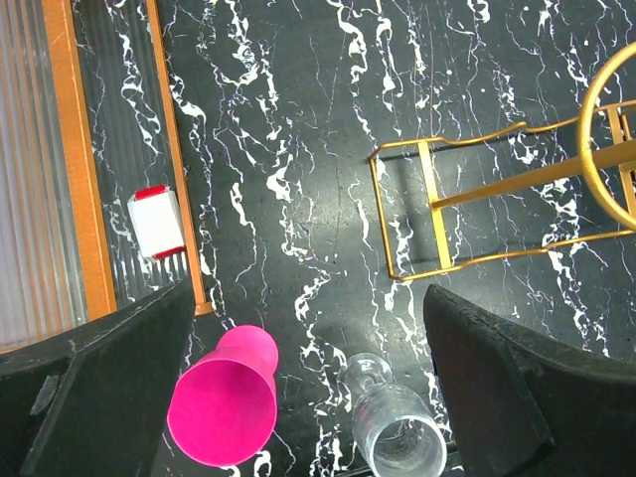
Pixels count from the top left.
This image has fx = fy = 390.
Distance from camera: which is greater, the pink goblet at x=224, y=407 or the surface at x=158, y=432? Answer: the pink goblet at x=224, y=407
